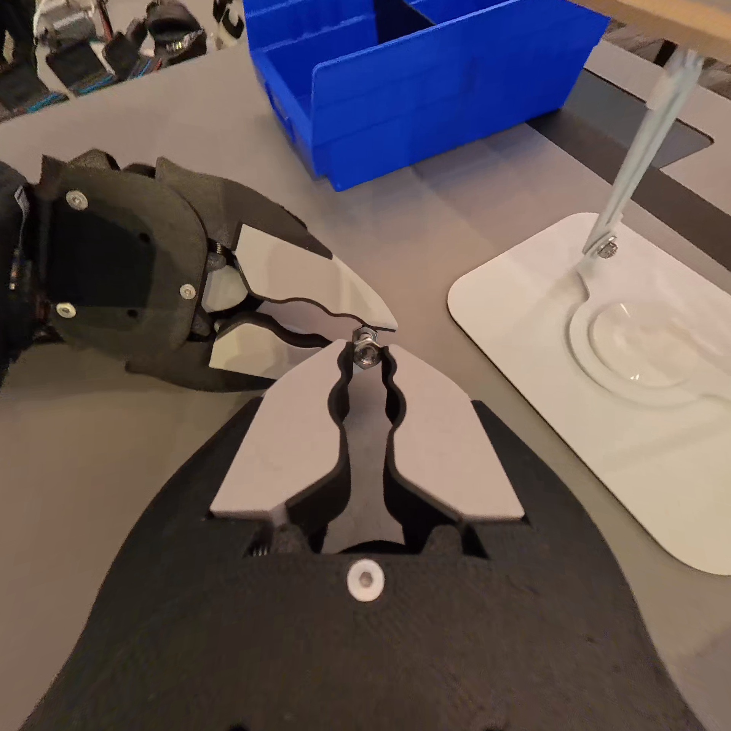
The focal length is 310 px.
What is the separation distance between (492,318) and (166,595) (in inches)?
9.09

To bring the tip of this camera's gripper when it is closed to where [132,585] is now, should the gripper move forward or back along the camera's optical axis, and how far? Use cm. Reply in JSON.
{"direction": "back", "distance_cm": 9.2}

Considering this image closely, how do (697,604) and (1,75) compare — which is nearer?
(697,604)

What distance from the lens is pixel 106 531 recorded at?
0.191 m

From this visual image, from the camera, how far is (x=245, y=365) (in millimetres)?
151

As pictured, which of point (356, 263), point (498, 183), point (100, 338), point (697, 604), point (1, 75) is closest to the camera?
point (100, 338)

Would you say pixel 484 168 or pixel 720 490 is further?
pixel 484 168

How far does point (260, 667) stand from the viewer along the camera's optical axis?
0.041 metres

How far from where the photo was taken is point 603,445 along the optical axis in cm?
18.5

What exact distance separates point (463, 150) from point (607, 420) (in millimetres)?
290

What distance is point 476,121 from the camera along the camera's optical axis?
301 mm

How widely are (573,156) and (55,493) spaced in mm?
510

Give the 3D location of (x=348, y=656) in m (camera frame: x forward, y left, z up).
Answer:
(0.043, 0.002, -0.040)

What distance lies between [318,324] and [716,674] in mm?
284

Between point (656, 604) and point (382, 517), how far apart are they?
0.142 metres

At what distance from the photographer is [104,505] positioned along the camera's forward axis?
0.652ft

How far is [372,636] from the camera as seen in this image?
4.4 centimetres

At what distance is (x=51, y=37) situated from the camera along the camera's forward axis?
696mm

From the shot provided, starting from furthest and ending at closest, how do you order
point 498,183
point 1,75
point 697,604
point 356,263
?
point 1,75 > point 498,183 > point 356,263 > point 697,604

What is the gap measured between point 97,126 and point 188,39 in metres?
0.365

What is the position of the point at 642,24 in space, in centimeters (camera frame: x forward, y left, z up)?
(10.3, -9.3, 11.4)

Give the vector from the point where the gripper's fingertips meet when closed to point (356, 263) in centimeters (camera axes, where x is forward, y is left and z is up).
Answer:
(12.2, 0.9, 8.1)

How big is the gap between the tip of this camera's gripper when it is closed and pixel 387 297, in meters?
0.115

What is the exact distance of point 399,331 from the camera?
0.770ft

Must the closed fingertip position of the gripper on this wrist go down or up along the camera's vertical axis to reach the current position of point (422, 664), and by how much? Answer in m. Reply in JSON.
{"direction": "down", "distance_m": 0.049}

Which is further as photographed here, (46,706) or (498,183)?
(498,183)

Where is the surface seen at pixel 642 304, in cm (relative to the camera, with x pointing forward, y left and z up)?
(21.3, -19.2, 4.2)
